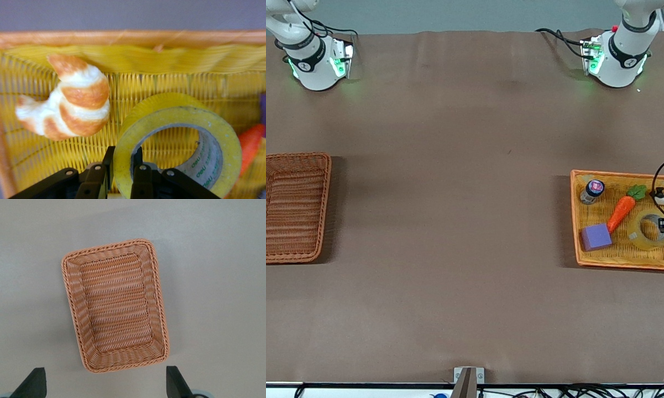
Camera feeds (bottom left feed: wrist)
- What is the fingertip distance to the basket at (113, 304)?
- 437 millimeters
